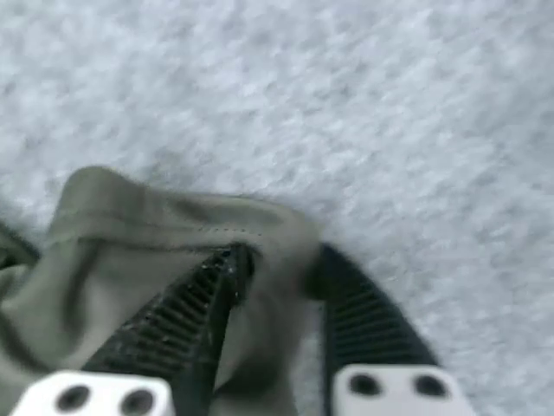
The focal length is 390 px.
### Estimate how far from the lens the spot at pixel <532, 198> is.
12.0 centimetres

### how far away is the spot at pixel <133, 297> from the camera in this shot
12.2 centimetres

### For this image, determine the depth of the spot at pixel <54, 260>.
11.6 centimetres

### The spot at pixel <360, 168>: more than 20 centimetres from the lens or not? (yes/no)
no

